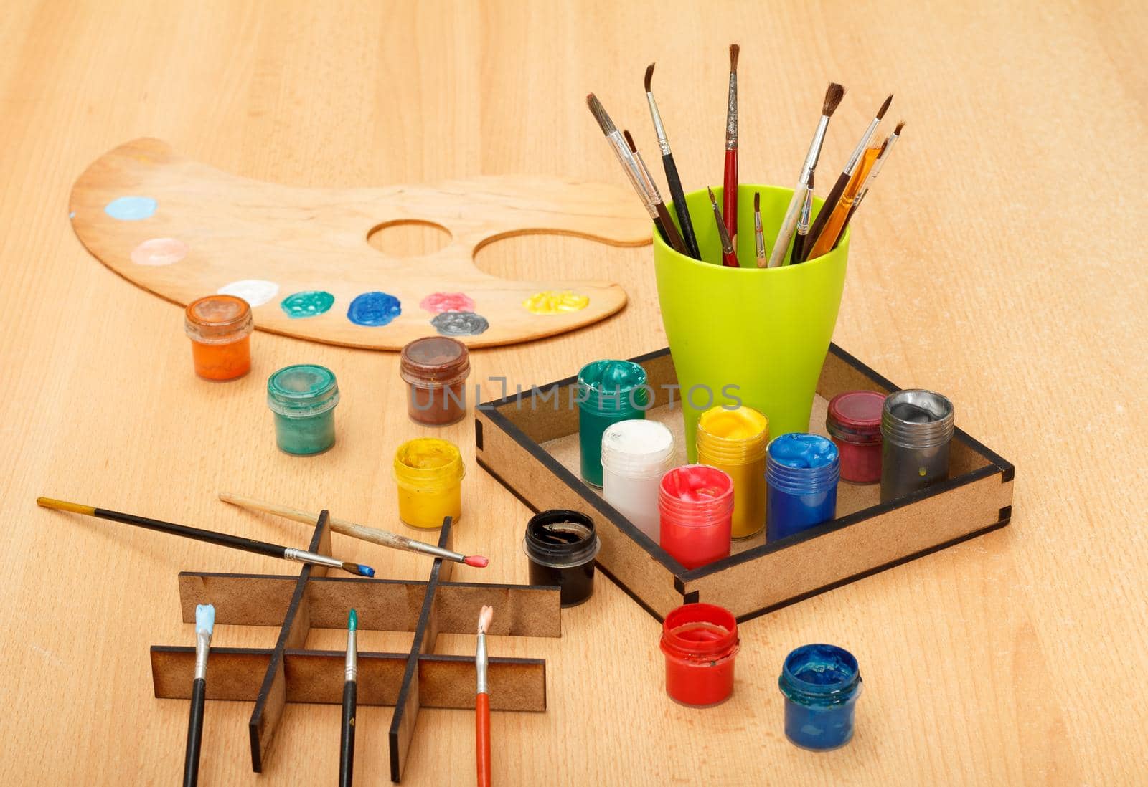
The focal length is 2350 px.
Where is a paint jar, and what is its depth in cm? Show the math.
Location: (738, 460)
Edge pixels: (725, 408), (755, 535)
Apparent span = sqrt((755 - 725)^2 + (535 - 408)^2) = 130 px
Real span ≈ 6.3 cm
Distance from the camera = focal length * real span / apparent span = 2350 * 6.3 / 130 = 113.9 cm
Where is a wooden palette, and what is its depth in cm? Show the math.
Location: (341, 244)
Edge pixels: (74, 221), (648, 240)
Apparent span = sqrt((648 - 74)^2 + (240 - 221)^2) = 574 px
Real span ≈ 35.0 cm
Distance from the camera = focal length * real span / apparent span = 2350 * 35.0 / 574 = 143.3 cm
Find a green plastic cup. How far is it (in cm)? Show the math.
Location: (747, 318)
Edge pixels: (738, 189), (770, 435)
Apparent span = sqrt((770 - 738)^2 + (435 - 189)^2) = 248 px
Real span ≈ 12.0 cm
Distance from the camera = focal length * real span / apparent span = 2350 * 12.0 / 248 = 113.7 cm
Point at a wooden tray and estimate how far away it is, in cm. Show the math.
Location: (755, 565)
Edge pixels: (479, 464), (1007, 523)
Apparent span = sqrt((1007 - 479)^2 + (523 - 464)^2) = 531 px
Real span ≈ 25.3 cm
Distance from the camera = focal length * real span / apparent span = 2350 * 25.3 / 531 = 112.0 cm
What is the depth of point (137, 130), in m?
1.590
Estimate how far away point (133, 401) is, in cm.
126.4
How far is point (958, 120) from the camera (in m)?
1.572
